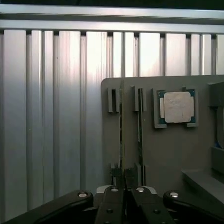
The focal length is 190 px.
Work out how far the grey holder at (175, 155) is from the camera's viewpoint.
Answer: Its depth is about 0.286 metres.
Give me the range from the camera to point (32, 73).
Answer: That's 0.284 metres.
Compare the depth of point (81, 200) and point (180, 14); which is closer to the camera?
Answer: Pretty sure it's point (81, 200).
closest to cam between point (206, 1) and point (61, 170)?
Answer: Point (61, 170).
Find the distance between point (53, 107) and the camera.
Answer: Its depth is about 0.286 metres.
